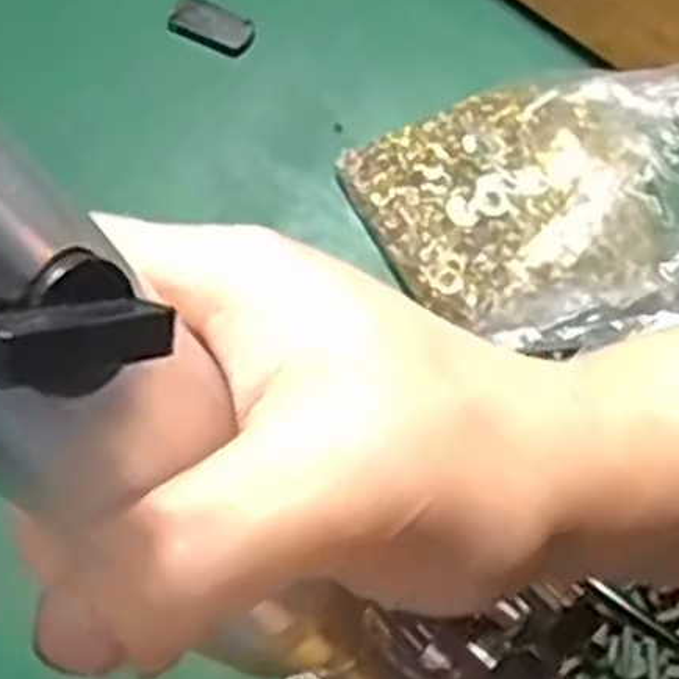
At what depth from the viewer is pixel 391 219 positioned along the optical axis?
23.40 inches

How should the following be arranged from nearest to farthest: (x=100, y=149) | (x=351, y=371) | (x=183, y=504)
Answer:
(x=183, y=504), (x=351, y=371), (x=100, y=149)

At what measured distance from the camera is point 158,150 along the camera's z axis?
63.0 centimetres

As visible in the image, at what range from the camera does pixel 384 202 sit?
0.602m

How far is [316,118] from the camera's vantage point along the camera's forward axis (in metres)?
0.644

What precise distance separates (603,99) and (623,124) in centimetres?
1.9

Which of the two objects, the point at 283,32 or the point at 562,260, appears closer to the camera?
the point at 562,260

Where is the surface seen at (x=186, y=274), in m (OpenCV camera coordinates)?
(-0.026, -0.011, 0.198)

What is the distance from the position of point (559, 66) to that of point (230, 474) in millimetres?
530

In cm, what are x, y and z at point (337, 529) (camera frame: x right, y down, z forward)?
(0.0, 2.8, 16.9)

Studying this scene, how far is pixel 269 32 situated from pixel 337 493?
0.531 metres

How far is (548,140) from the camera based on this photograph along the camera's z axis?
600mm

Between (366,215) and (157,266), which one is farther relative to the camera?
(366,215)

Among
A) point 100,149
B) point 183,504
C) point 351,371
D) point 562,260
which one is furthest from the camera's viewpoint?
point 100,149

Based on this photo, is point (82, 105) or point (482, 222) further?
point (82, 105)

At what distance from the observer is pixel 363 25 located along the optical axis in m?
0.665

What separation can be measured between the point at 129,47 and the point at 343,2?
127 mm

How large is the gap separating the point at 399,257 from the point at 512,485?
41.2 cm

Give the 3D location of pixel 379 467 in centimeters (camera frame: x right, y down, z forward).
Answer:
(0.6, 1.9, 17.3)

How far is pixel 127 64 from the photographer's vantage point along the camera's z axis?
0.654m

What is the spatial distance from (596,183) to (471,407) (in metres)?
0.407

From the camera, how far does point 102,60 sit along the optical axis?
25.82 inches

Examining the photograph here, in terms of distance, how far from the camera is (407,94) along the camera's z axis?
649 millimetres
